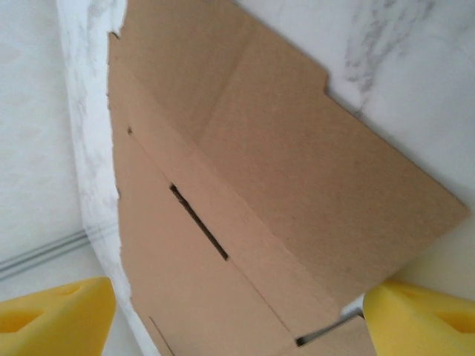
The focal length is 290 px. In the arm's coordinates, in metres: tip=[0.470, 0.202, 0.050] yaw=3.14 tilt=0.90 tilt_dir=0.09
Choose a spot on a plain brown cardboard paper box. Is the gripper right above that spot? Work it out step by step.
Plain brown cardboard paper box: at (315, 209)
Where the gripper would land: (302, 252)
Error right in the picture ≈ 0.003 m
Error up in the picture ≈ 0.021 m
Picture right, in the arm's axes = (cos(yaw), sin(yaw)) = (cos(3.14), sin(3.14)) = (-1.000, 0.002)
Picture up, in the arm's axes = (-sin(yaw), cos(yaw)) = (-0.002, -1.000)
Move = error right · picture right + error up · picture up = 0.003 · (-1.000, 0.002) + 0.021 · (-0.002, -1.000) = (-0.003, -0.021) m
New position = tip + move = (0.470, 0.202) + (-0.003, -0.021) = (0.467, 0.181) m
Length of the move = √((-0.003)² + (-0.021)²) = 0.021 m
Lined up (within 0.02 m)? 0.021 ≥ 0.02, so no
